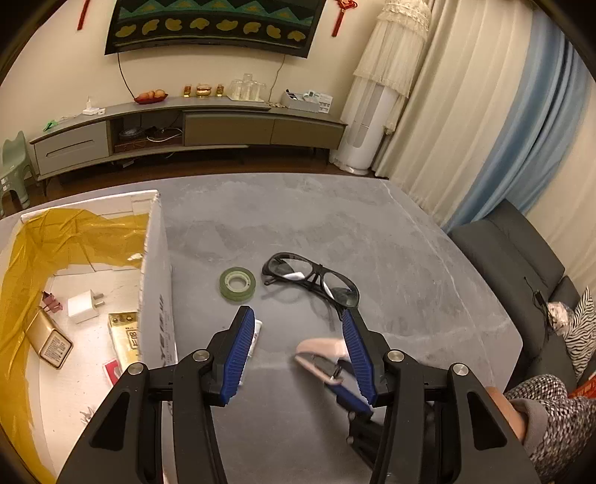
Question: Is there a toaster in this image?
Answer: No.

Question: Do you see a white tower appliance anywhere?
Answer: Yes.

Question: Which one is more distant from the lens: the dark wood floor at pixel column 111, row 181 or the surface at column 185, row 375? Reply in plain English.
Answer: The more distant is the dark wood floor at pixel column 111, row 181.

